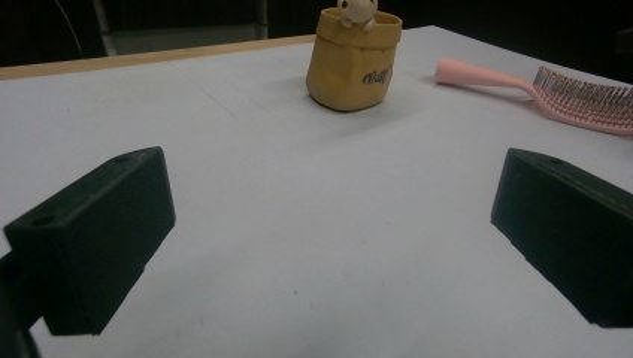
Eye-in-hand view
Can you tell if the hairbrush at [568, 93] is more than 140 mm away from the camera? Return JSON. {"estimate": true}
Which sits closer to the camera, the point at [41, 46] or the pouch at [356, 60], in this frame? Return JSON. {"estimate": "pouch at [356, 60]"}
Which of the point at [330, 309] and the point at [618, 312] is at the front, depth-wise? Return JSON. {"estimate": "point at [618, 312]"}
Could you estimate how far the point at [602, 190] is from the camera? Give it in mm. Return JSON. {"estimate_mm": 68}
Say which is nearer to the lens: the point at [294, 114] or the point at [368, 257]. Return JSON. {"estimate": "point at [368, 257]"}
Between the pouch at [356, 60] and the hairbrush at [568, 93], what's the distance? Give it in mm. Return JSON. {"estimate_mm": 246}
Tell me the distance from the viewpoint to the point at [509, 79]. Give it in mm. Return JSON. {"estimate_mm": 359}
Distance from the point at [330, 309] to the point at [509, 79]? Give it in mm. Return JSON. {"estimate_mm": 344}
